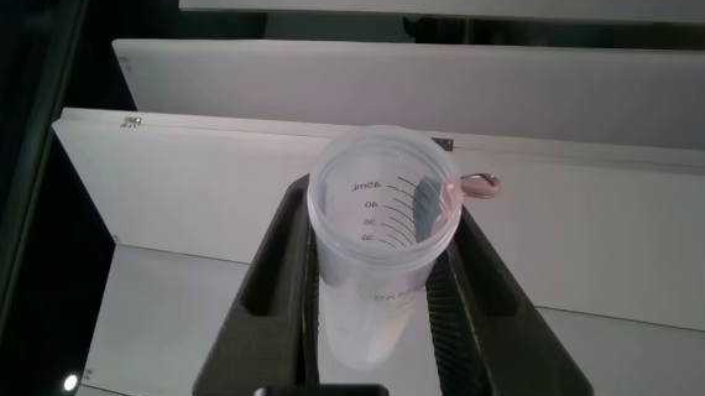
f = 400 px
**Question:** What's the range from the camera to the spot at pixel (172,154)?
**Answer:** Approx. 97.2 centimetres.

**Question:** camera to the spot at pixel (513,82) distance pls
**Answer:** Approx. 93.6 centimetres.

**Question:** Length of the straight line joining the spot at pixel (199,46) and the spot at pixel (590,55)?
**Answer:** Approx. 93.5 centimetres.

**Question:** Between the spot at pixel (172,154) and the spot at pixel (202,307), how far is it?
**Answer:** Approx. 50.2 centimetres.

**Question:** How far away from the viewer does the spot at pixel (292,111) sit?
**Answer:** Approx. 110.0 centimetres.

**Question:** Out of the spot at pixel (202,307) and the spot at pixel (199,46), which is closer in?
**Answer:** The spot at pixel (199,46).

